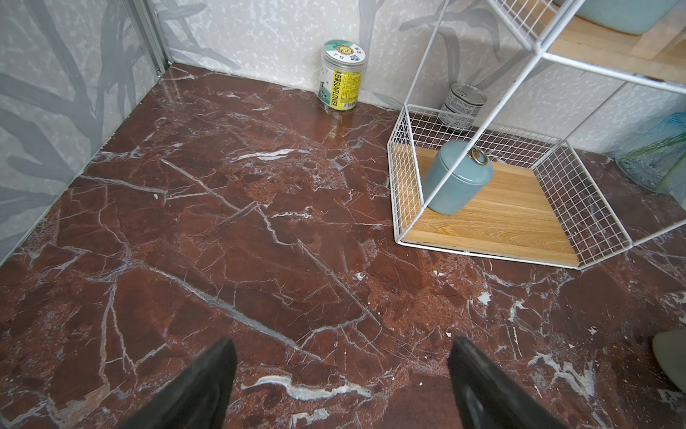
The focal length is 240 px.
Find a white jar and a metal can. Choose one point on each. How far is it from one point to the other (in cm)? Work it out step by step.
White jar: pixel (344, 57), depth ≈ 41.6 cm
Metal can: pixel (465, 100), depth ≈ 47.0 cm
Gap across the image ≈ 24.3 cm
Depth gap = 47.0 − 41.6 = 5.4 cm
Straight-line distance = √(gap across the image² + depth gap²) = √(24.3² + 5.4²) = 24.9 cm
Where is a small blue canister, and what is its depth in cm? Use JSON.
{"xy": [472, 173], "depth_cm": 30.6}
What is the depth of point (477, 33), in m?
0.443
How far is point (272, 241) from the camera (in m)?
0.309
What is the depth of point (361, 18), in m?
0.429
